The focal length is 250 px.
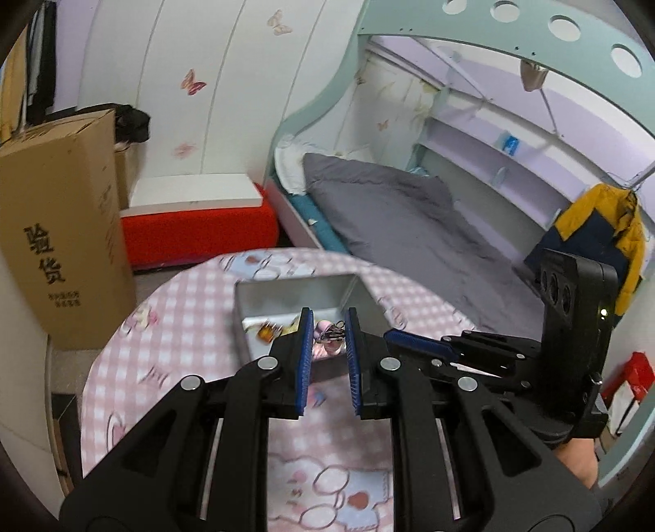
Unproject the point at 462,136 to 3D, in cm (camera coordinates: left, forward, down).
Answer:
(-93.7, 147.8, -81.2)

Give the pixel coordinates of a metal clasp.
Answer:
(330, 332)

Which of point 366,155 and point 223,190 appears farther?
point 366,155

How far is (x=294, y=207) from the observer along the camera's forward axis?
3.740 ft

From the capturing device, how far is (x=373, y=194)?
4.013 feet

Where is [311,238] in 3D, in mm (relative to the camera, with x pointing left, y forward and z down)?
(70, 1014, -52)

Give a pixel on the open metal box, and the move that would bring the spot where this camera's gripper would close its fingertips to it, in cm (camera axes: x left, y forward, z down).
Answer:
(286, 292), offset (4.5, 13.3, 0.9)

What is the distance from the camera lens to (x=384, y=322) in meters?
0.25

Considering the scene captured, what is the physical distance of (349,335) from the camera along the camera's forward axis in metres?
0.10

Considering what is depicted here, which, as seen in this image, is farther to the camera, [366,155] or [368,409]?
[366,155]

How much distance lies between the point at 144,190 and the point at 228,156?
0.48 metres

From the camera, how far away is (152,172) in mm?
1012

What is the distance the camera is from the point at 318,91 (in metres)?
1.19

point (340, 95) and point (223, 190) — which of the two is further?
point (340, 95)

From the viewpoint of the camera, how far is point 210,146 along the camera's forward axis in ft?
3.67

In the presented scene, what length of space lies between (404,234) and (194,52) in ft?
4.14

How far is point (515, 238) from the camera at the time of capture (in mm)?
1274

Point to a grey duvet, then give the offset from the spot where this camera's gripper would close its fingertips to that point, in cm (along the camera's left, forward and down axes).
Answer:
(409, 221), offset (-36.9, 99.9, -17.6)

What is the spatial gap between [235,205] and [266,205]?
0.16m

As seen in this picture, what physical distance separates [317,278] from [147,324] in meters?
0.20
